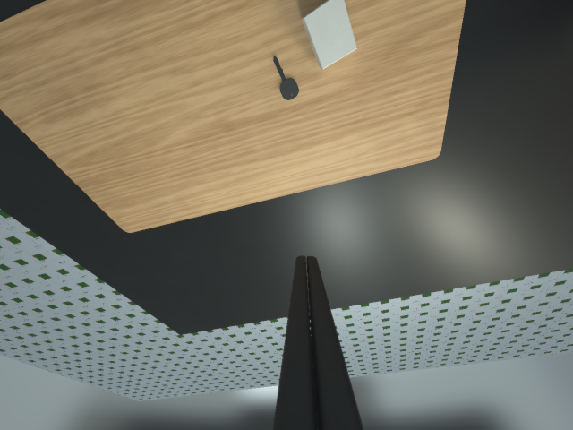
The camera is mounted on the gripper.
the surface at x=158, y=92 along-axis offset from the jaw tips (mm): 243
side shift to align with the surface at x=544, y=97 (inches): right 13
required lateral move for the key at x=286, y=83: left
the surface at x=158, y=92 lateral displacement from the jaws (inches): left 7
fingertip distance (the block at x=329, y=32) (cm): 24
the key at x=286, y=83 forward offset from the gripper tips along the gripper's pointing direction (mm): 246
